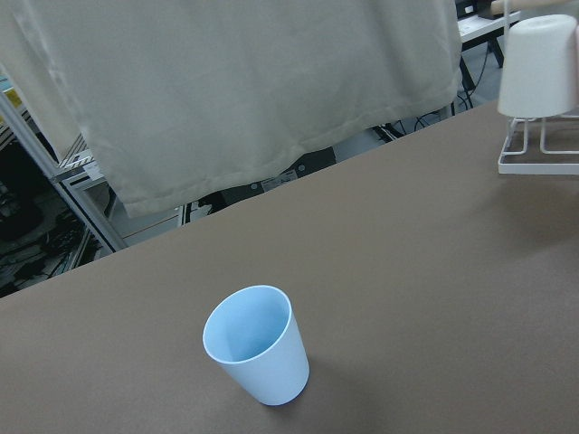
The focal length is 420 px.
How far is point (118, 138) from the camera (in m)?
1.137
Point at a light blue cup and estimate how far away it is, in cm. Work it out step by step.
Pixel: (251, 336)
Edge pixels: (237, 292), (272, 404)
Apparent size = sqrt((272 - 237)**2 + (404 - 292)**2) = 117 px
True size ~ 9.9 cm
Depth = focal length * true size / apparent size = 420 * 9.9 / 117 = 35.5 cm
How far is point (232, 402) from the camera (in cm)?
38.0
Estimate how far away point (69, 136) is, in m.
1.311
